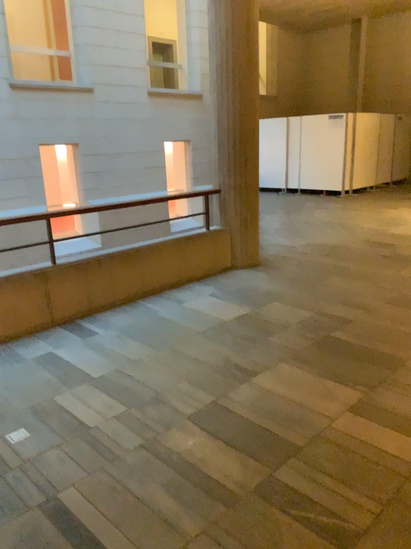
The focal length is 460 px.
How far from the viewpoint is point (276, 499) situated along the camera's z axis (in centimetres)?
190

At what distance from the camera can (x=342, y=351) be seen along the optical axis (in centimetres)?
320

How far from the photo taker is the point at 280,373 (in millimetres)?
2922

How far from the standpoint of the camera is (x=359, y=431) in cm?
231

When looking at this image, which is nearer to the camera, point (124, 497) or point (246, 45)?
point (124, 497)

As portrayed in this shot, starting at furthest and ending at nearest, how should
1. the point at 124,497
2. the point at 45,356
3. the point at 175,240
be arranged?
the point at 175,240 → the point at 45,356 → the point at 124,497

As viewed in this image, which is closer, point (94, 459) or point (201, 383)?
point (94, 459)

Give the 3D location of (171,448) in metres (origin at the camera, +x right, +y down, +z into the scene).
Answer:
(-0.16, 0.88, 2.25)

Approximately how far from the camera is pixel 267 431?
2342 millimetres

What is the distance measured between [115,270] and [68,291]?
51 centimetres

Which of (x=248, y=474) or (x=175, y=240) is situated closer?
(x=248, y=474)

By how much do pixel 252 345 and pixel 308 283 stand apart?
159 cm

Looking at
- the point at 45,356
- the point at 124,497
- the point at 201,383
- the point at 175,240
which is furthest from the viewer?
the point at 175,240

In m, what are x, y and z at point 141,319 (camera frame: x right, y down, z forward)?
(-0.54, 0.43, 3.88)

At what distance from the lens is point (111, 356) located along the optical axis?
10.7ft

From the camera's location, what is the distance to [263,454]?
2.18 meters

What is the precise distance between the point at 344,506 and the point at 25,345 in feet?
8.39

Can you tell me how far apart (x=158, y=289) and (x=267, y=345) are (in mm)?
1599

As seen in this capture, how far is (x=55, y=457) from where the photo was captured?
2.21 metres

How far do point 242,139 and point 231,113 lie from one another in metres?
0.31

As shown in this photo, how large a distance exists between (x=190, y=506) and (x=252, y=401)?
85cm

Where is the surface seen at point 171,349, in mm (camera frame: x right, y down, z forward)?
(-243, 590, 3322)

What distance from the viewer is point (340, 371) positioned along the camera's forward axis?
2930 mm
